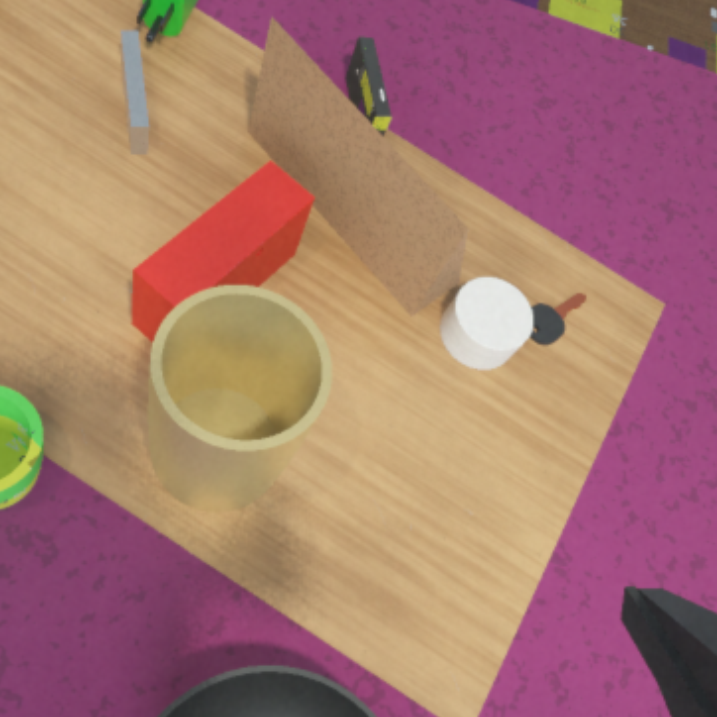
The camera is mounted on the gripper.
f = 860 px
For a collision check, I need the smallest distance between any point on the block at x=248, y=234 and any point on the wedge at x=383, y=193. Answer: 3cm.
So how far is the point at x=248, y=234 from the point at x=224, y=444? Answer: 12cm.
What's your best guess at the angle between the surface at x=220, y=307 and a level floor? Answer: 90 deg.
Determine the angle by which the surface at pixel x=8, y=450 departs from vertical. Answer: 90 deg.
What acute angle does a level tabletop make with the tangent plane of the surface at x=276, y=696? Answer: 60 deg.
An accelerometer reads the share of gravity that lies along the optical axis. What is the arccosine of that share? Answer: 29 deg.
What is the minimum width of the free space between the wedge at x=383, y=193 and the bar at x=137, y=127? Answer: 6cm.
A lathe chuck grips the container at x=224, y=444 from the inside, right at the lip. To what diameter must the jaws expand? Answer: 6cm.
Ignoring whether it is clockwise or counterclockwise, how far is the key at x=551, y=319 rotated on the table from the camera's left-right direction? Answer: 38 deg.
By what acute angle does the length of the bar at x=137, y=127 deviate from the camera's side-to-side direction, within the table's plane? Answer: 79 deg.
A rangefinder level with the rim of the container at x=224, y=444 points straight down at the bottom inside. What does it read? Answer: 9cm.
